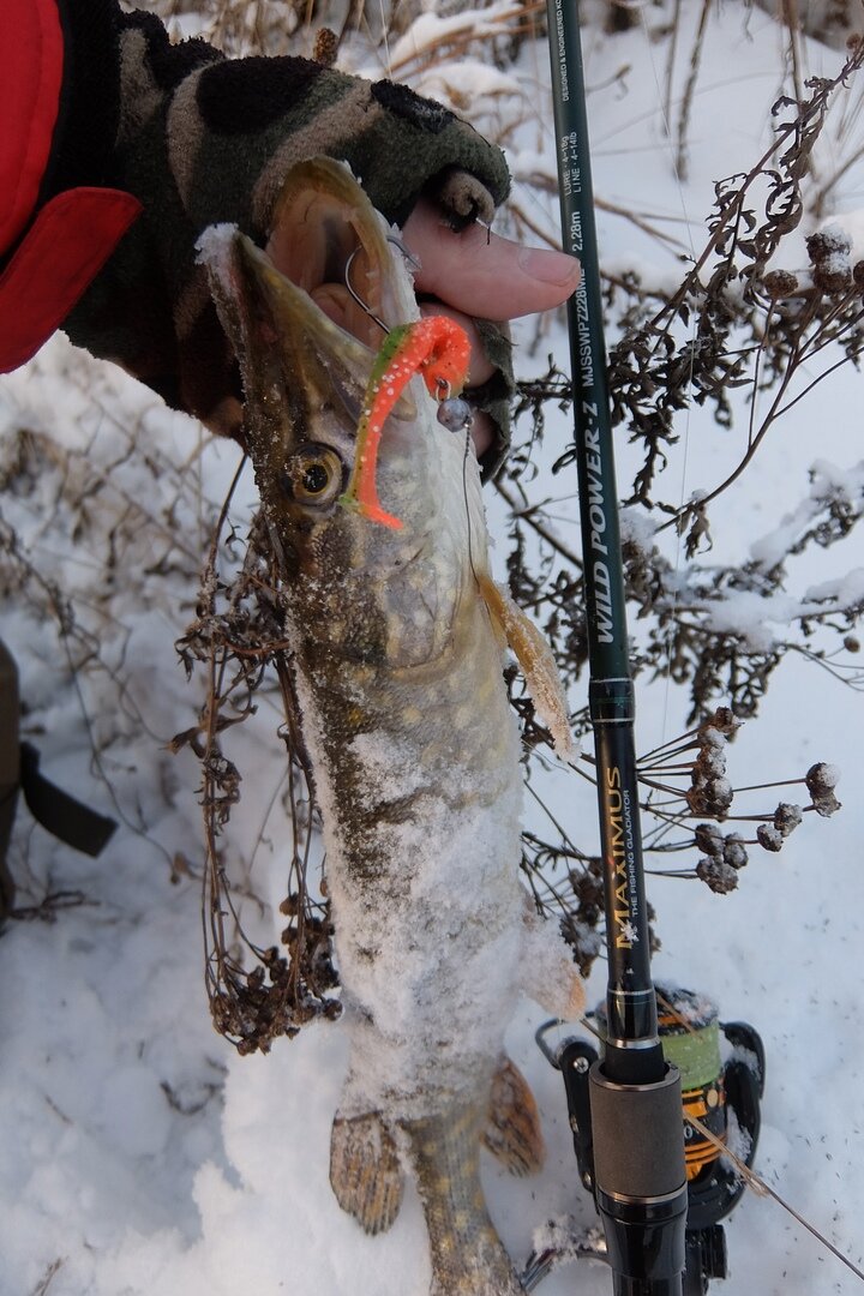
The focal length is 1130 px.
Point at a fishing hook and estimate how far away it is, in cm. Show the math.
Position in the image: (357, 294)
Edge pixels: (360, 309), (401, 239)
Span in pixels = √((401 - 360)² + (309 - 239)²) = 81 px
Physical span ≈ 2.1 cm
Depth = focal length × physical span / span in pixels = 1130 × 2.1 / 81 = 29.3 cm
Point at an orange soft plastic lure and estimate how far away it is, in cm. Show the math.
Position in the image: (387, 388)
Edge pixels: (347, 507), (443, 315)
Span in pixels = √((443 - 347)² + (507 - 315)²) = 215 px
Physical span ≈ 4.7 cm
Depth = focal length × physical span / span in pixels = 1130 × 4.7 / 215 = 24.7 cm
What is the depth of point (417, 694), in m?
0.306
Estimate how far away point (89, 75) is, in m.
0.301
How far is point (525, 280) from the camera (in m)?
0.312
